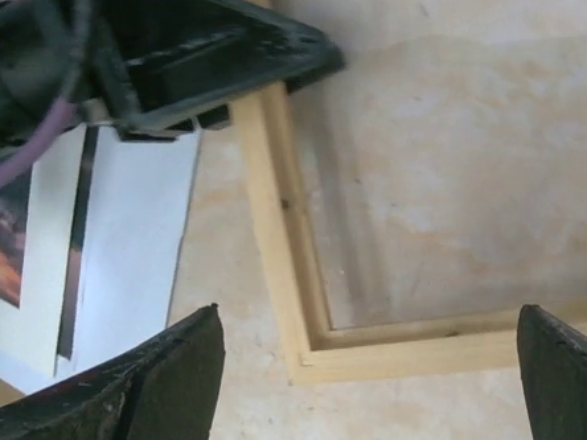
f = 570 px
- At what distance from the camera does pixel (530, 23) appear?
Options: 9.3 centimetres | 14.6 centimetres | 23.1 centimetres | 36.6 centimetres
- 23.1 centimetres
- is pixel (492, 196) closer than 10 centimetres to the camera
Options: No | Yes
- No
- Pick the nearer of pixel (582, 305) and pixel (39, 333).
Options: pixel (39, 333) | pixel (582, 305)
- pixel (582, 305)
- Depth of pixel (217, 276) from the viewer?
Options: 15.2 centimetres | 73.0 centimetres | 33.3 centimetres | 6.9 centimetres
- 33.3 centimetres
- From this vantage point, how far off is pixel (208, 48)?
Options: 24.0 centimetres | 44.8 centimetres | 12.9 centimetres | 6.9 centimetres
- 24.0 centimetres
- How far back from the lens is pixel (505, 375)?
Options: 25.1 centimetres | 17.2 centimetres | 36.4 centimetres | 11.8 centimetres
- 25.1 centimetres
